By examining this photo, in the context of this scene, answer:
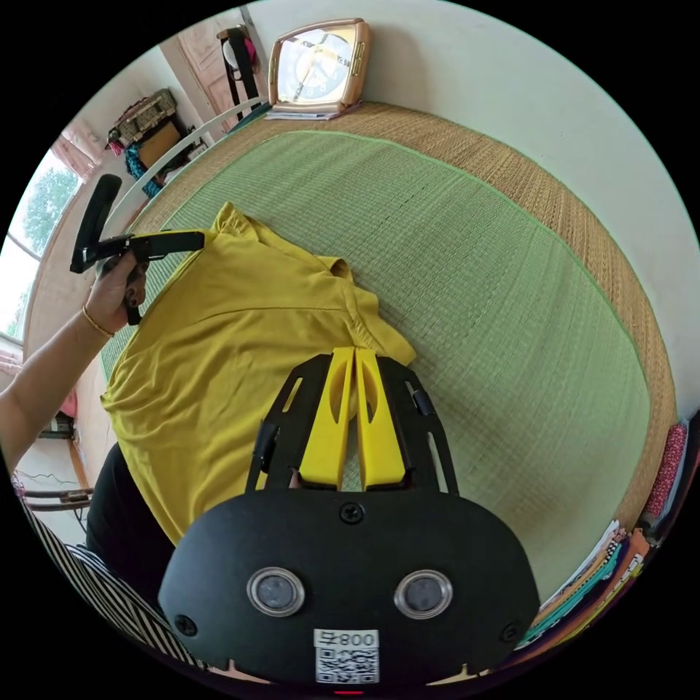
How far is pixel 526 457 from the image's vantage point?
197 millimetres
